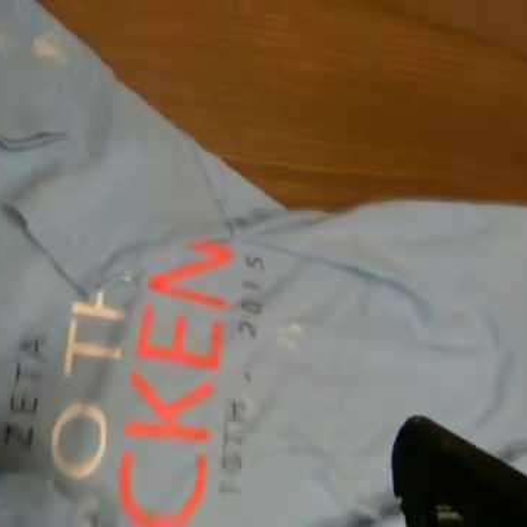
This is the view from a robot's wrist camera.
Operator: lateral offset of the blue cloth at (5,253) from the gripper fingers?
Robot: left 11 cm
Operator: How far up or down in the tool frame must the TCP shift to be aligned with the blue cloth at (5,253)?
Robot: down 4 cm
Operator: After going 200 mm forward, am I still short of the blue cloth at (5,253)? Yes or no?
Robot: no
